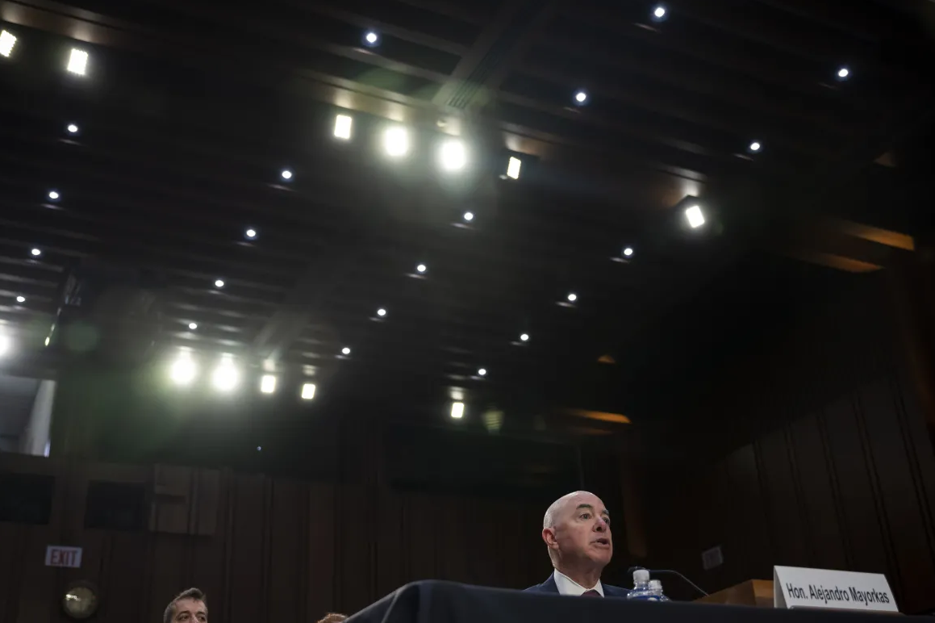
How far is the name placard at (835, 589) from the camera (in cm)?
235.5
